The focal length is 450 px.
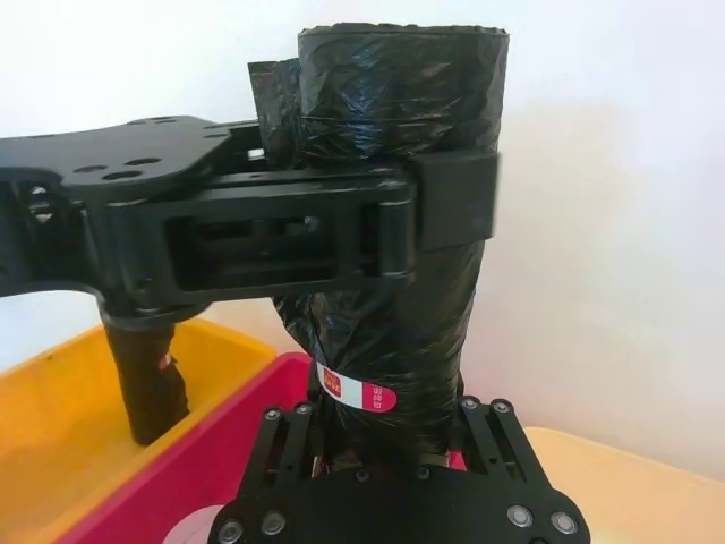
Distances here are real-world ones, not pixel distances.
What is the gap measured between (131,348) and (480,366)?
0.281 m

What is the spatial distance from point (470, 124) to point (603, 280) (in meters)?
0.259

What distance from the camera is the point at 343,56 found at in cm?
8.1

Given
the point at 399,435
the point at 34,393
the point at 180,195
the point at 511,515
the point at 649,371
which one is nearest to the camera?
the point at 180,195

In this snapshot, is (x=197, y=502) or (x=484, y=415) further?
(x=197, y=502)

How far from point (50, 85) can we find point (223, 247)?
60.8cm

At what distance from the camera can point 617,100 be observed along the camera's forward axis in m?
0.264

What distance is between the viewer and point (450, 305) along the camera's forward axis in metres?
0.110

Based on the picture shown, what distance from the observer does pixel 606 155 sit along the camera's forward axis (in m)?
0.277

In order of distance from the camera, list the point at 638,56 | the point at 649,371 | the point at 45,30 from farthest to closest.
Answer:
the point at 45,30 > the point at 649,371 > the point at 638,56

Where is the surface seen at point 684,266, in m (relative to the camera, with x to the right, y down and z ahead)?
(0.200, -0.003, 0.275)

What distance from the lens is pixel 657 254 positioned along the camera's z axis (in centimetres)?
28.1

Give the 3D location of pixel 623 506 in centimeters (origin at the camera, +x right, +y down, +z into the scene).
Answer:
(17.6, 15.9, 29.9)

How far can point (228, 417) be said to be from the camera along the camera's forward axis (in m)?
0.327

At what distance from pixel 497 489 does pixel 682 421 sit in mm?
289

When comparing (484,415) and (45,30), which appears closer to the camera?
(484,415)

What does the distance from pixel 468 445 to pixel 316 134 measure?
100 millimetres

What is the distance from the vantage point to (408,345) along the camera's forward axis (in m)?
0.111

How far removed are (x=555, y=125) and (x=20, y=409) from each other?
0.467 meters

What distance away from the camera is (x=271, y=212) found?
0.266ft

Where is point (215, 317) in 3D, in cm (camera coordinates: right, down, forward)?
(-16.6, 5.1, 49.6)

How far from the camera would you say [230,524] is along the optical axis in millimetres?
98

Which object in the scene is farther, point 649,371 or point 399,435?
point 649,371
